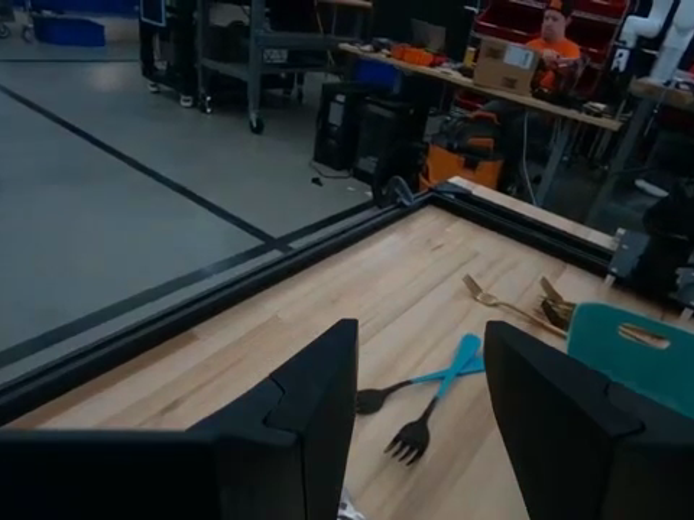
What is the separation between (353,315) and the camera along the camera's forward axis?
510mm

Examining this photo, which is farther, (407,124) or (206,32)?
(206,32)

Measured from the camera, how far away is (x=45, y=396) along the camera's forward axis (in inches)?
14.34

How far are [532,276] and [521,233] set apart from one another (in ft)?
0.38

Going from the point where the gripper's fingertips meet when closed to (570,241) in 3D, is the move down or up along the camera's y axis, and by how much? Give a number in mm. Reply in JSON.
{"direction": "up", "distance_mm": 50}

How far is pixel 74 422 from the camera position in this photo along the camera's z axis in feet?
1.16

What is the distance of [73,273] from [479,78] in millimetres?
2225

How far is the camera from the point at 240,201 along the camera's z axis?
2632 mm

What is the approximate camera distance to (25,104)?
3.40 m

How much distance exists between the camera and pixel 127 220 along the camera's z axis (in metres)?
2.27

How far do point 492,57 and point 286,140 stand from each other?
5.551 ft

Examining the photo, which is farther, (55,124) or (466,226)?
(55,124)

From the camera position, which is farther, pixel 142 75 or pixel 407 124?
pixel 142 75

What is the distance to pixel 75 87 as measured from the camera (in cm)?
390.6

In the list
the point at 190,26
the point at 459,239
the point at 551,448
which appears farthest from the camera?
the point at 190,26

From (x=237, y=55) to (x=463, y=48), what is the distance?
70.09 inches

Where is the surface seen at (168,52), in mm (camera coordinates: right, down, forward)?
(-1477, -1728, 4023)

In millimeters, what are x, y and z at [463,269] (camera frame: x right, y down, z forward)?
(161, 13, 635)

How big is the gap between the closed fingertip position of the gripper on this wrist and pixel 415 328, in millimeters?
405

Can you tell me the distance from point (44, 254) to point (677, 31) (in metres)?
2.81

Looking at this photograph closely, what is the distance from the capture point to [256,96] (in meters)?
3.68

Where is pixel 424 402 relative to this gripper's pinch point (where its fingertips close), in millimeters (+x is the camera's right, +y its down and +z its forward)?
(51, 108, 307)

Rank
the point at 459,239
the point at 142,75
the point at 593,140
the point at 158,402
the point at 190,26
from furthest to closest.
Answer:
the point at 142,75, the point at 190,26, the point at 593,140, the point at 459,239, the point at 158,402

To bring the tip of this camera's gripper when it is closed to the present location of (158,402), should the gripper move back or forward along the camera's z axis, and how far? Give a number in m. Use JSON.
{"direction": "forward", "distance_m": 0.271}

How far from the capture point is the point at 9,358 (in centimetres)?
146.6

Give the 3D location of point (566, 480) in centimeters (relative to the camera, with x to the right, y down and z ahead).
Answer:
(3.3, 3.3, 6.7)

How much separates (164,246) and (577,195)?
264.9 cm
